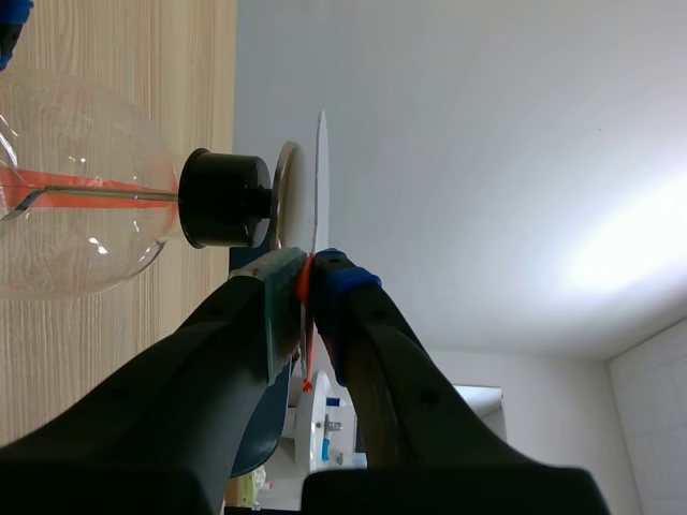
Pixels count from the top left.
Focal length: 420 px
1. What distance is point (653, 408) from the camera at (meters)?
roughly 2.110 m
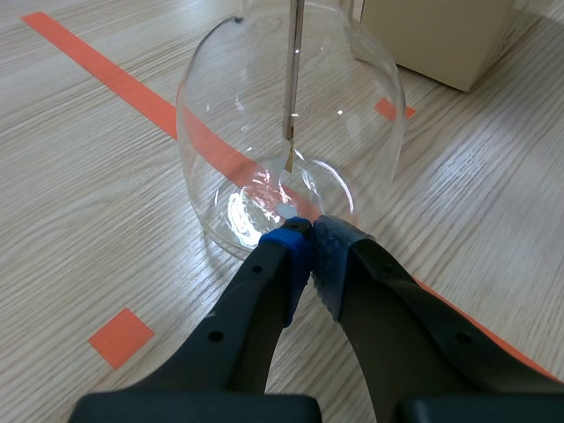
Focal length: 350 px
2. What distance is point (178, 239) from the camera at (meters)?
roughly 0.177 m
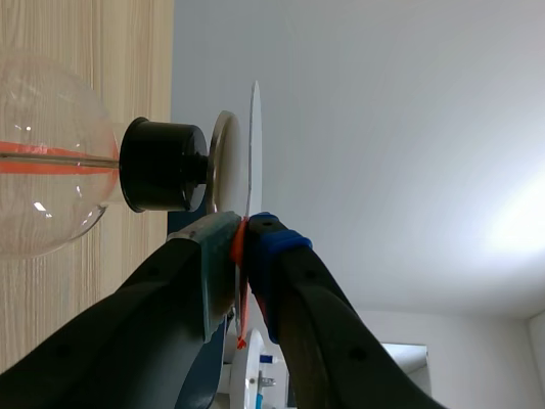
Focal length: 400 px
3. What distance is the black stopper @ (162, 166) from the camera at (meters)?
roughly 0.154 m
